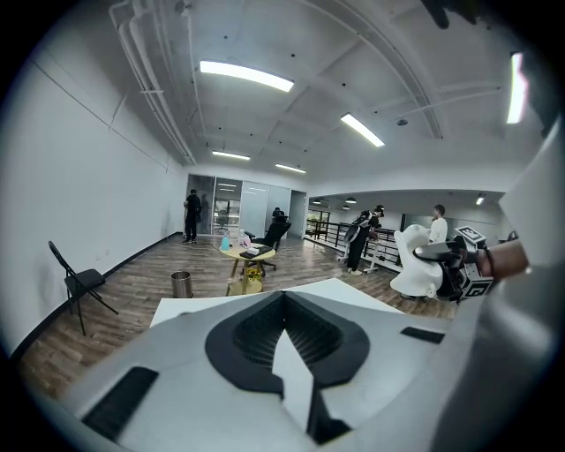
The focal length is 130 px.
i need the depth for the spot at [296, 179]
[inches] 241.3 inches.
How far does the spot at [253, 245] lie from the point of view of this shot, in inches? 61.4 inches.
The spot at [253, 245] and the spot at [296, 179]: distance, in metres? 5.297 metres.
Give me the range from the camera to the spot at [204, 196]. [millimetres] 4720 millimetres.
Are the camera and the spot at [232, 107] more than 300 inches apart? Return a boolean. False
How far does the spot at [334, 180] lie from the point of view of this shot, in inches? 190.4 inches.
